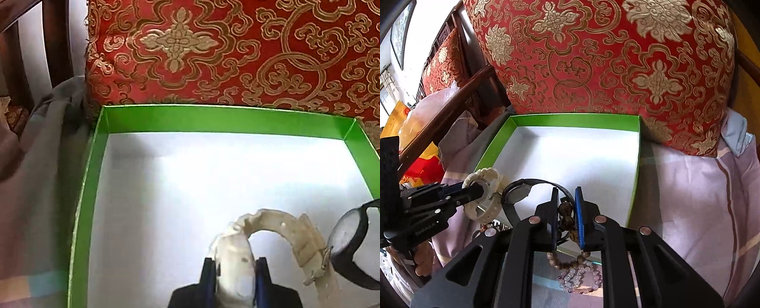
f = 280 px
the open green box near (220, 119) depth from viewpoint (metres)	0.28
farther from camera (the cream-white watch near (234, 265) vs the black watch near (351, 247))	black watch
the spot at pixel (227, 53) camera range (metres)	0.23
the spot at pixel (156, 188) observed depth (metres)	0.28
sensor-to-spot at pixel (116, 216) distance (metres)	0.26
